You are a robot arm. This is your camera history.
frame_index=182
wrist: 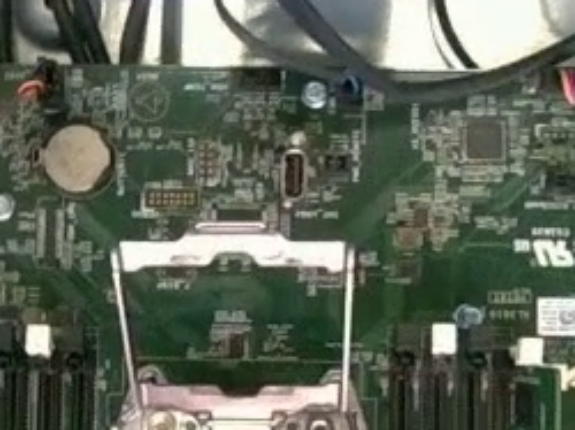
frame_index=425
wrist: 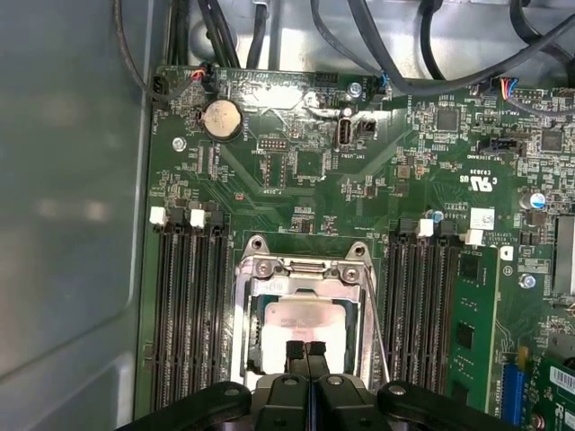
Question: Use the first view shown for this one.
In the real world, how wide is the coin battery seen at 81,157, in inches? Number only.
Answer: 0.8

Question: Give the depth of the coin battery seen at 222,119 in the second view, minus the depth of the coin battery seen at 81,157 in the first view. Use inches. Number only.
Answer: -3.2

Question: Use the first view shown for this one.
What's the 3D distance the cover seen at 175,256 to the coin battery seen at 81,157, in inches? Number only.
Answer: 2.4

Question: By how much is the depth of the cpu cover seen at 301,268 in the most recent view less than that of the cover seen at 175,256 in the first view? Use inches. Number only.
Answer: 1.7

